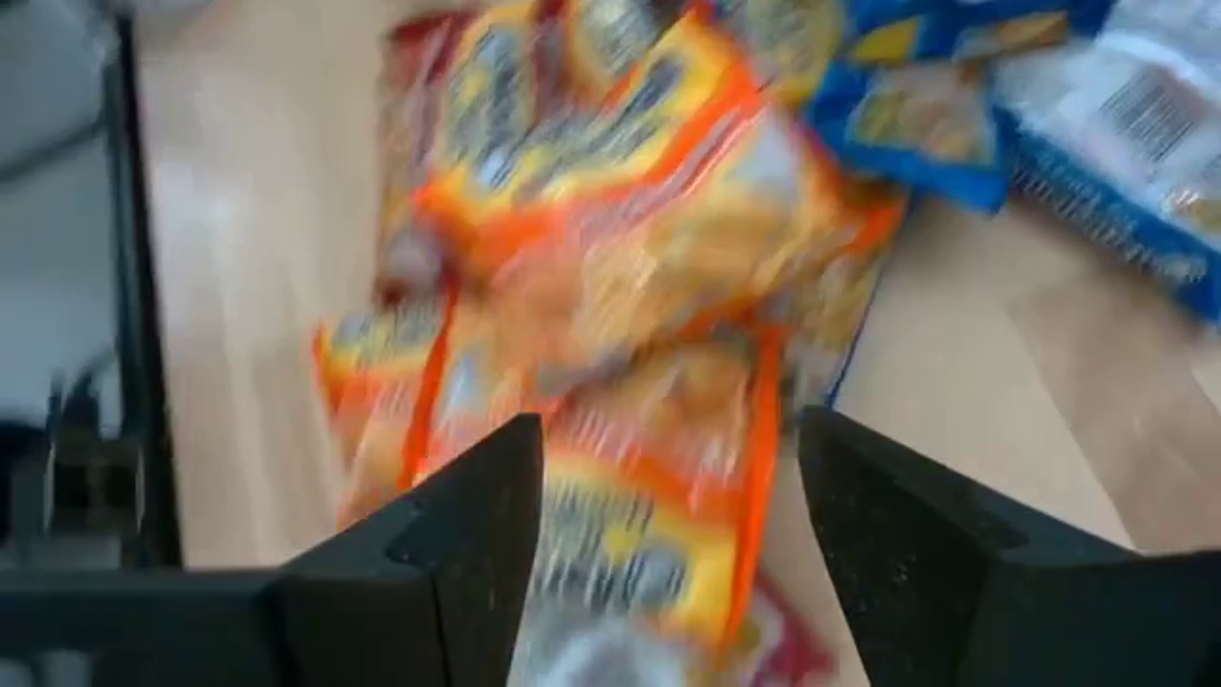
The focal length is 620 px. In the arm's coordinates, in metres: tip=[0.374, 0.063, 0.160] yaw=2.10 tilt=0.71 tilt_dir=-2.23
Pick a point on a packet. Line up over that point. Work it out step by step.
Packet: at (659, 470)
Going straight down, the gripper lands at: (742, 489)
Offset right in the image ≈ -0.027 m
Offset up in the image ≈ 0.007 m
Image right, in the arm's axes = (cos(yaw), sin(yaw)) = (cos(2.10), sin(2.10)) = (-0.505, 0.863)
Image up, in the arm's axes = (-sin(yaw), cos(yaw)) = (-0.863, -0.505)
Move = offset right × image right + offset up × image up = -0.027 × (-0.505, 0.863) + 0.007 × (-0.863, -0.505) = (0.008, -0.027) m
New position = tip + move = (0.374, 0.063) + (0.008, -0.027) = (0.382, 0.036) m
Distance to move = √(0.008² + (-0.027)²) = 0.028 m
Lined up already (within 0.02 m)? 0.028 ≥ 0.02, so no
